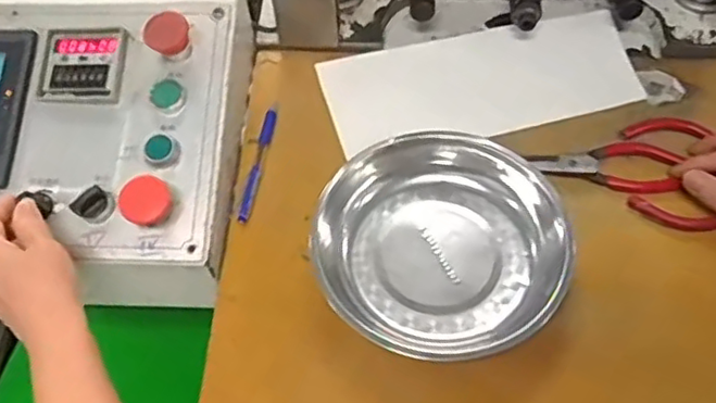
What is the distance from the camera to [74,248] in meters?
0.553

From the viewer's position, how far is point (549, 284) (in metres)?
0.520

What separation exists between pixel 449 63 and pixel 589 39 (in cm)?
15.6

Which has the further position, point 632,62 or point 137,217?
point 632,62

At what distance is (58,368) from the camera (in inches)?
16.69

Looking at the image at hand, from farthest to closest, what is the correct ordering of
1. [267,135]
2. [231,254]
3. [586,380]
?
[267,135] → [231,254] → [586,380]

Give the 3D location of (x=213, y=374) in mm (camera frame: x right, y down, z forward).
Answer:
(-113, 135, 535)

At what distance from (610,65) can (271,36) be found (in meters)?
0.346

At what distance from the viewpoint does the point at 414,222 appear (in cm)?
58.9

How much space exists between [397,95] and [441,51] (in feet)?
0.228

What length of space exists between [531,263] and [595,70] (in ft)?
0.856

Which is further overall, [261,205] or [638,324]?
[261,205]

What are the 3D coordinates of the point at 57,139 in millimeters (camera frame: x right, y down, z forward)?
(-259, -53, 589)

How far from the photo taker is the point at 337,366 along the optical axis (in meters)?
0.522

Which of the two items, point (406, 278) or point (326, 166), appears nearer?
point (406, 278)

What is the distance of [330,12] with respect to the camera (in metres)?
0.650

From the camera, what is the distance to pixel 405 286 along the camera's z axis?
56.1 centimetres

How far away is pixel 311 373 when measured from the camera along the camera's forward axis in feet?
1.709

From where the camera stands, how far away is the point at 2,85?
1.999 ft

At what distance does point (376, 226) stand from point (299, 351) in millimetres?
127

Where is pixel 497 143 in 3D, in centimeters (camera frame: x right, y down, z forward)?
(12.1, -5.0, 59.1)

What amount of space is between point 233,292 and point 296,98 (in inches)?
8.03

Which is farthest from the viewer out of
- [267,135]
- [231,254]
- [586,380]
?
[267,135]
